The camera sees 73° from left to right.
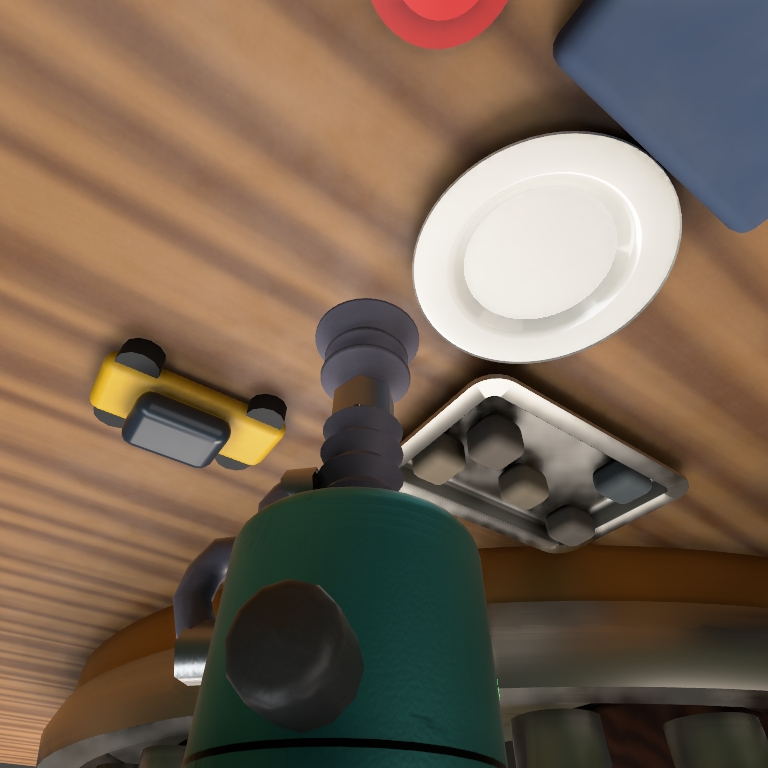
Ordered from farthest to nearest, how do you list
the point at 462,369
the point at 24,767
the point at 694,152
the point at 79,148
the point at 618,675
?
the point at 24,767 → the point at 618,675 → the point at 462,369 → the point at 79,148 → the point at 694,152

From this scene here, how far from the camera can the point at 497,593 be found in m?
0.493

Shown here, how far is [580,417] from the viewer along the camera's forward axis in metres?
0.358

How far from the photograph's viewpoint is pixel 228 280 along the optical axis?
30.2 centimetres

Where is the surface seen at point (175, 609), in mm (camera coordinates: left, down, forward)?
(33, 36, 82)

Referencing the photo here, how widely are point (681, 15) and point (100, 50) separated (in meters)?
0.234

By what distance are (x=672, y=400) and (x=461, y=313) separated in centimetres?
18.3

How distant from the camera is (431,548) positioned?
0.224ft

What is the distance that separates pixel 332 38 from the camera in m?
0.217

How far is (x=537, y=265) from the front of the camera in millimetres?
287

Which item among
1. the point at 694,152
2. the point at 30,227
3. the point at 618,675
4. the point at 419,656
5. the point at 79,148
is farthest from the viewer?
the point at 618,675

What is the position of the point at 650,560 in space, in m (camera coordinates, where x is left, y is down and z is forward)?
(-0.264, 0.175, 0.512)

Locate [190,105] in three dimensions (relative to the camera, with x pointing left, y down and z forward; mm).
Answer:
(88, -127, 236)

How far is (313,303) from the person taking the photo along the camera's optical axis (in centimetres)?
31.3

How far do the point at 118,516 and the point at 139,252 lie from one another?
1.001ft

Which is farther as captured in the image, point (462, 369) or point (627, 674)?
point (627, 674)

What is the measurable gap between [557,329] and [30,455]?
1.378ft

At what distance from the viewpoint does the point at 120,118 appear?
0.787 ft

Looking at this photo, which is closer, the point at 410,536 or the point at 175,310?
the point at 410,536

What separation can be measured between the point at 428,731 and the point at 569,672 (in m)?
0.453

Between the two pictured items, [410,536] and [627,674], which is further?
[627,674]

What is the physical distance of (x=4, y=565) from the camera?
56.4cm

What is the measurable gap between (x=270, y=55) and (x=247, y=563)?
8.91 inches
